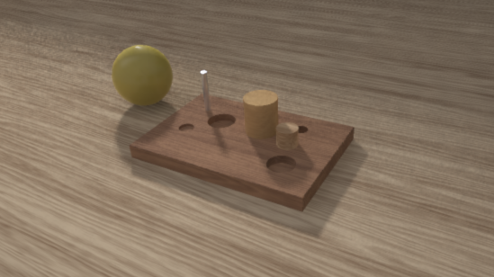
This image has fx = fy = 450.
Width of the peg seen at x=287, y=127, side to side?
2 cm

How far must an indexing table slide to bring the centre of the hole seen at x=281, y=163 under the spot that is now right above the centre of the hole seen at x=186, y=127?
11 cm

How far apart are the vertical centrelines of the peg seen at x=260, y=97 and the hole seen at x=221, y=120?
5 cm

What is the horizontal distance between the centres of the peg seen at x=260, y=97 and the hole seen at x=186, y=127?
8 cm

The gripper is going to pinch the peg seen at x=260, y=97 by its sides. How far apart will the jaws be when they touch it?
3 cm

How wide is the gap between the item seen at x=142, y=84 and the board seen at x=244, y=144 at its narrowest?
3 cm

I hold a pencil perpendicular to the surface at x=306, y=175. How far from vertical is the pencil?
0°

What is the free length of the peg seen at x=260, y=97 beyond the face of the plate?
3 cm

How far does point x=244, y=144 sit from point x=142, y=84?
14 cm

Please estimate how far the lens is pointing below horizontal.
32°

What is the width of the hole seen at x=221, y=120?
3 cm

